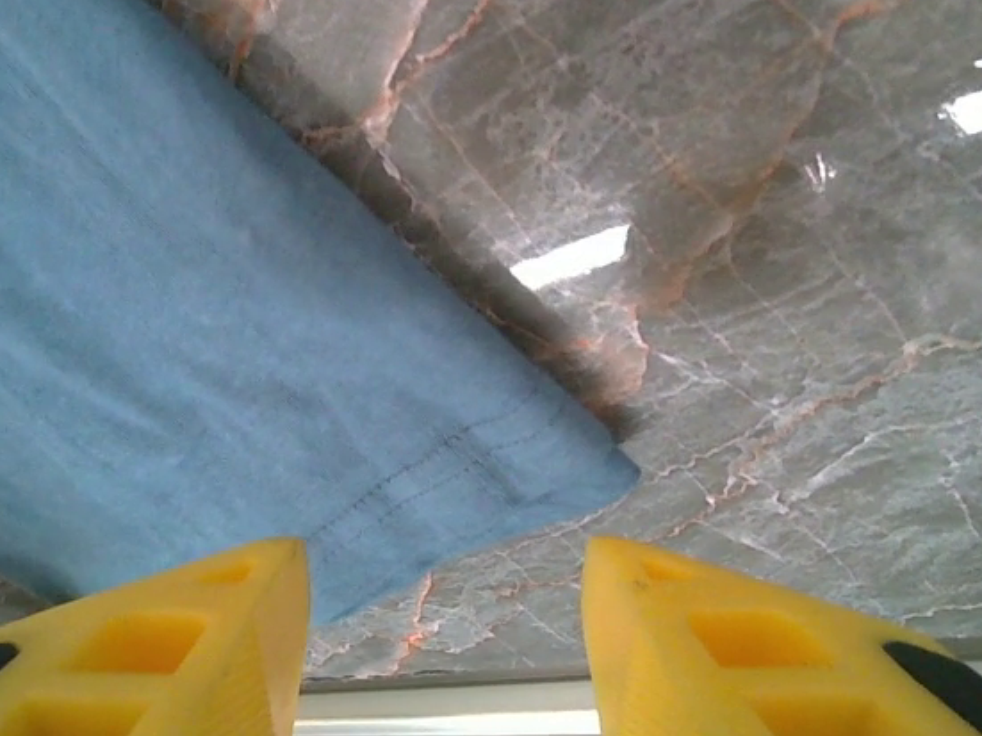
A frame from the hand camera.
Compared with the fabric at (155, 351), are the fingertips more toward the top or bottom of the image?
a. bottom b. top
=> a
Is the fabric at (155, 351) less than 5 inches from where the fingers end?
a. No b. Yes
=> b
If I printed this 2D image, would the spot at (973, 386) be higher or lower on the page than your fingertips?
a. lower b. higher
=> b
